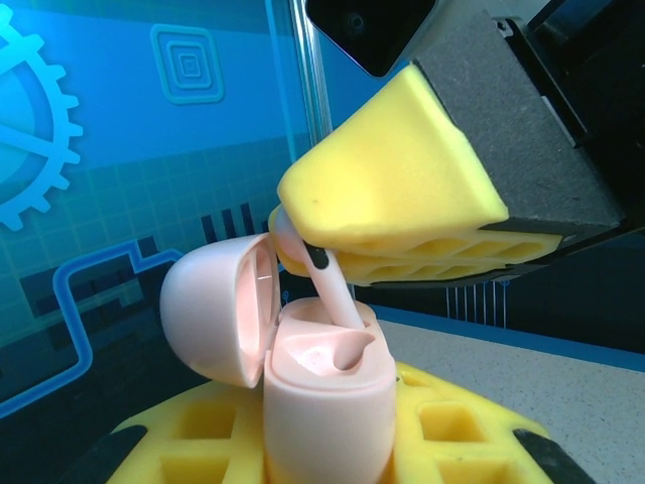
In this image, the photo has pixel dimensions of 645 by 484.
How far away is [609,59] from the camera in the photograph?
0.301ft

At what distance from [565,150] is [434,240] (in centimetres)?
3.3

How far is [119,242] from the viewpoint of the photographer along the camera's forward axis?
55.2cm

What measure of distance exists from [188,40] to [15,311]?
456 mm

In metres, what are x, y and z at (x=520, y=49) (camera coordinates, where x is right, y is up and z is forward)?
(0.051, 0.049, 0.100)

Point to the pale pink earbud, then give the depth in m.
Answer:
[332, 288], 0.077 m

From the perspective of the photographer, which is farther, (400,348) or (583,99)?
(400,348)

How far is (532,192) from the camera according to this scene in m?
0.072

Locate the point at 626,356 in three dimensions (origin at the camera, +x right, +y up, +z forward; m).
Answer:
(0.479, -0.181, 0.612)

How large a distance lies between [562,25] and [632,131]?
0.035m

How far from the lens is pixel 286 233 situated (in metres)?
0.080

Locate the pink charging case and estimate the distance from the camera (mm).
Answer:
(328, 398), 52 mm

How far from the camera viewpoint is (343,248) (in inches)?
3.00

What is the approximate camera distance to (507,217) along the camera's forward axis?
0.068 meters

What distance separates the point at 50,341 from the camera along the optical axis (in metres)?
0.491

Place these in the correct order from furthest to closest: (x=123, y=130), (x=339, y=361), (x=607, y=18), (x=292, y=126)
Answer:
(x=292, y=126)
(x=123, y=130)
(x=607, y=18)
(x=339, y=361)

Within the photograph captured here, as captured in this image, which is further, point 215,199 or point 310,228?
point 215,199

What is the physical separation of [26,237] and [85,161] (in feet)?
0.388

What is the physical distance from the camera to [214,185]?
669 mm
